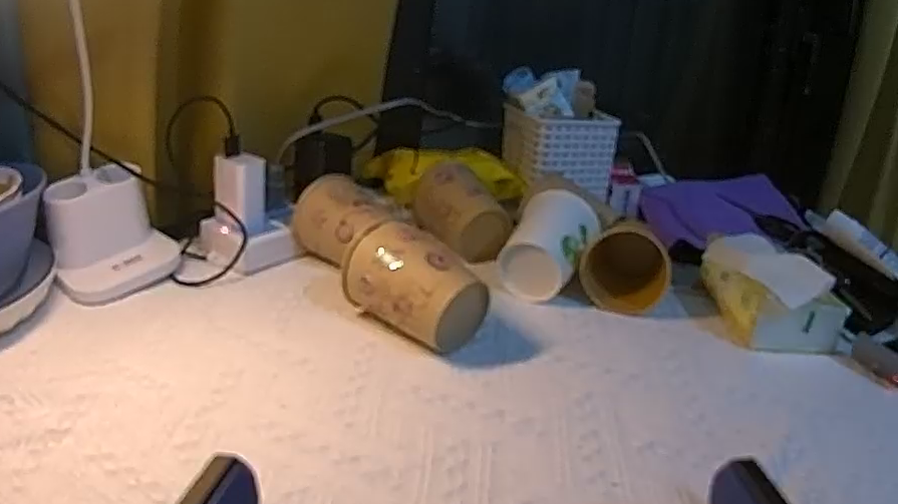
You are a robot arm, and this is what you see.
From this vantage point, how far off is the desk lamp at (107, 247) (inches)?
16.9 inches from the camera.
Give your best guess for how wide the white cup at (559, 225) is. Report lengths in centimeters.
Looks like 5.5 centimeters.
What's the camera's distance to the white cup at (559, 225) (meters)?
It's roughly 0.481 meters from the lens.
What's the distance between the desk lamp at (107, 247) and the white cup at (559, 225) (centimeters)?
I get 36.5 centimeters.
